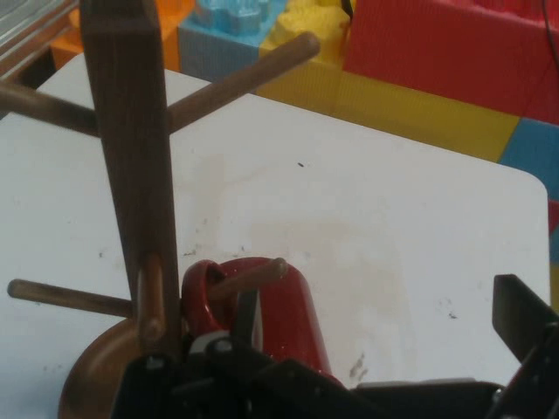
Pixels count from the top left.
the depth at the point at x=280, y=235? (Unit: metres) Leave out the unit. 0.511
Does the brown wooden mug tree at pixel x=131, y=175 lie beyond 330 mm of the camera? no
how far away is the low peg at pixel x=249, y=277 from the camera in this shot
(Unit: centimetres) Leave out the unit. 27.9
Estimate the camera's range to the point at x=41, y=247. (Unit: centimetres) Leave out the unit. 47.1
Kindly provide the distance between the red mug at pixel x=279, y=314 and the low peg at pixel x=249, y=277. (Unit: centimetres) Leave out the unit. 4.4
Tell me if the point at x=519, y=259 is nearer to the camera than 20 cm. no
